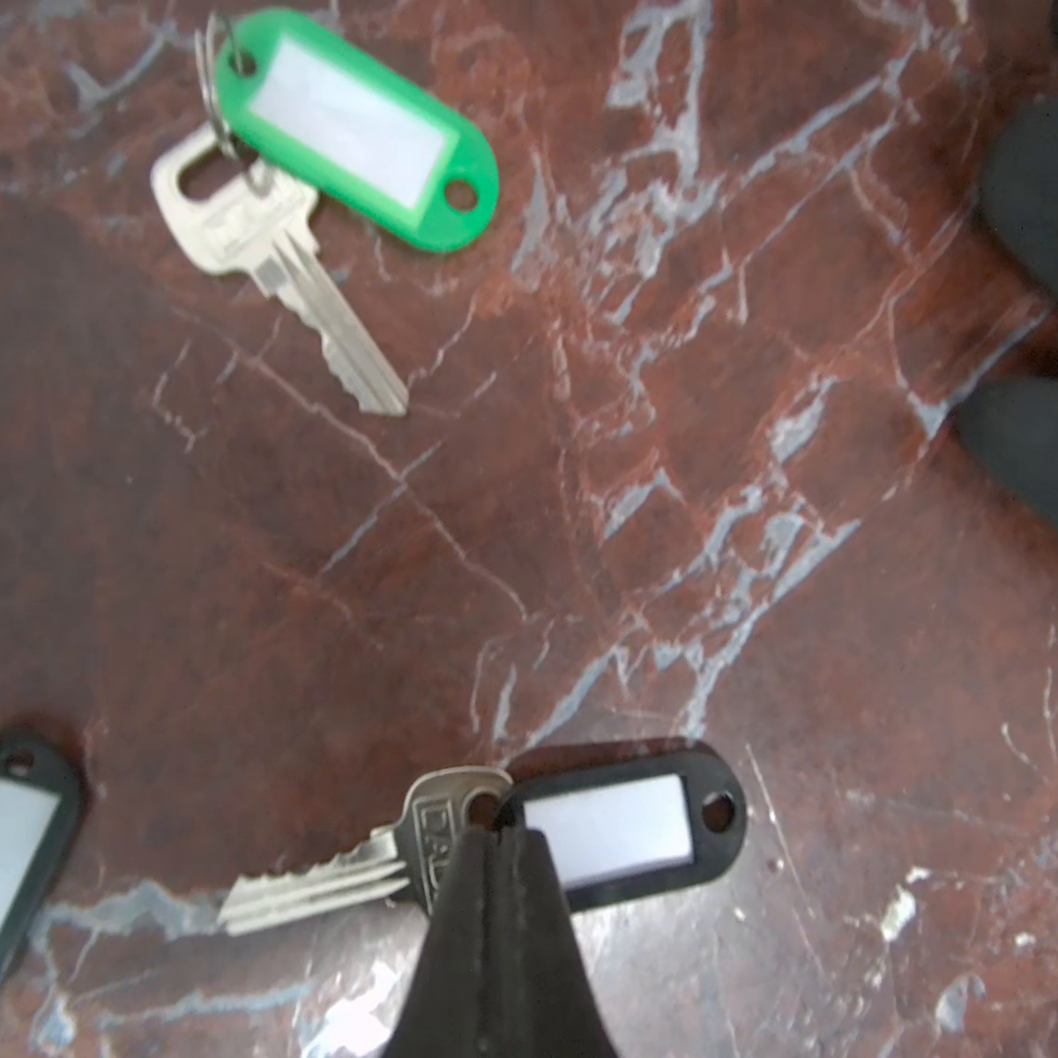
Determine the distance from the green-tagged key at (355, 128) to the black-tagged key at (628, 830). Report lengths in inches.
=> ~4.8 inches
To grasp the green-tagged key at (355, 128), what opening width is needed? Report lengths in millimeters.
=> ~22 millimeters
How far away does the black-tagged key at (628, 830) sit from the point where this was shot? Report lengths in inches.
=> ~4.2 inches
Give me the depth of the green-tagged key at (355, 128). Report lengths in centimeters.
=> ~9.8 centimeters
